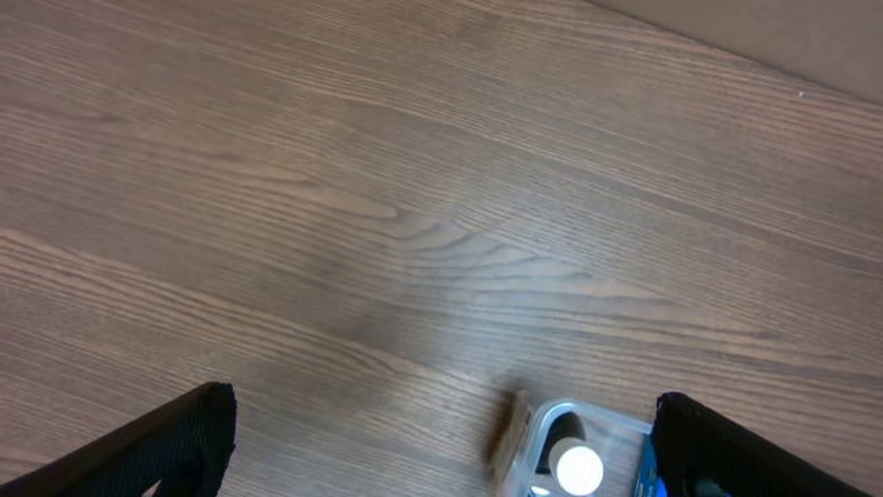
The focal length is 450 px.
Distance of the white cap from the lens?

About 28 cm.

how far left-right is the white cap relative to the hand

It's 8 cm right.

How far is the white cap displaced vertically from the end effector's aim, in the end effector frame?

I'd say 17 cm down.

